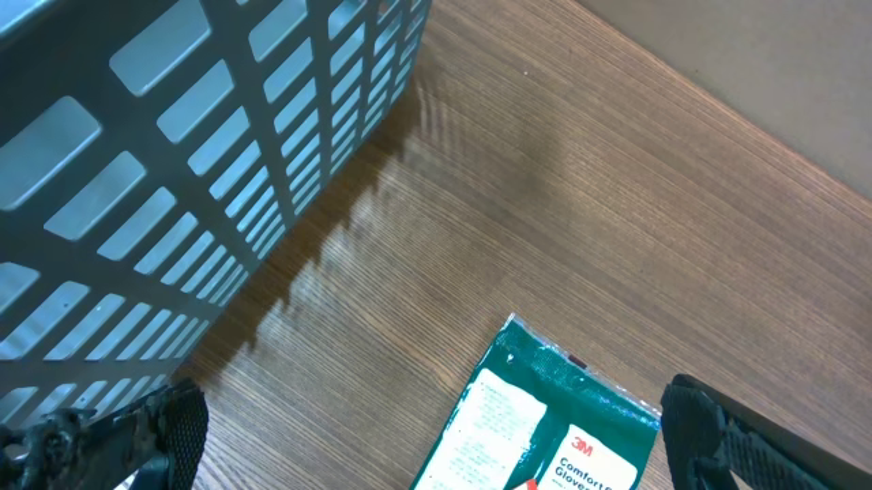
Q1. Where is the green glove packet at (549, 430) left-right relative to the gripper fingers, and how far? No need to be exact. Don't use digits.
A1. eight centimetres right

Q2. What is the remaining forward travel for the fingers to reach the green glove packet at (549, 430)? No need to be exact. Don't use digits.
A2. fourteen centimetres

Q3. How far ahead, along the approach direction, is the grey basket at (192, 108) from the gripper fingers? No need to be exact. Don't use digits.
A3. six centimetres

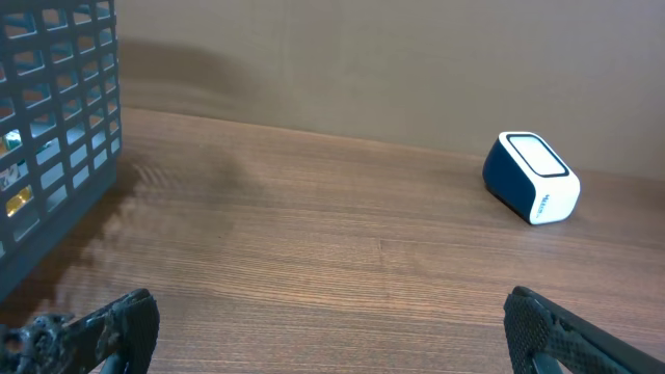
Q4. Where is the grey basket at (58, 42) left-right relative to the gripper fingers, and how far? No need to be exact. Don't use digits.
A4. twenty-one centimetres left

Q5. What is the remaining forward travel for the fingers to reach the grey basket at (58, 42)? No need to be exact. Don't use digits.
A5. twenty centimetres

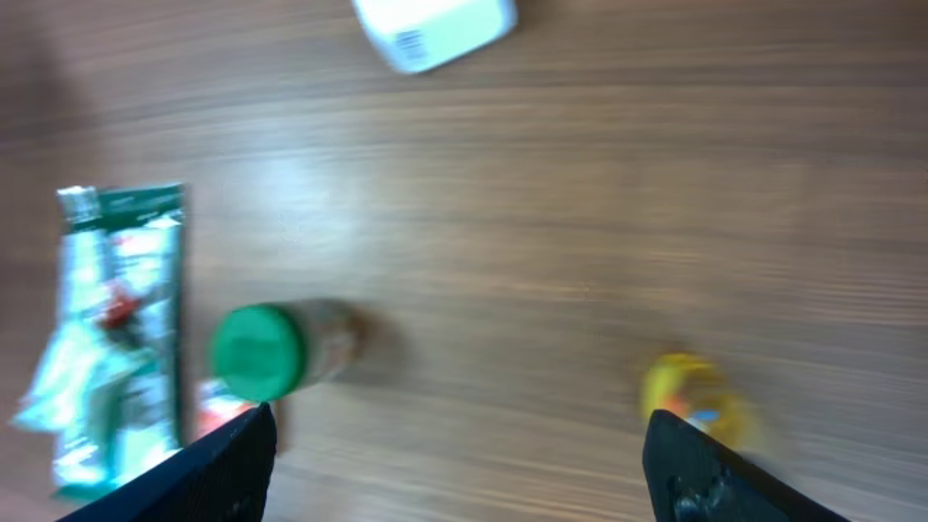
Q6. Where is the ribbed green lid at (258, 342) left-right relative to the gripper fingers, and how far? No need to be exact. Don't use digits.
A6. thirteen centimetres left

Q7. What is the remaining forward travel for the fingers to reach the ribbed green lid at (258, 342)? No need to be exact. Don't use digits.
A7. eighteen centimetres

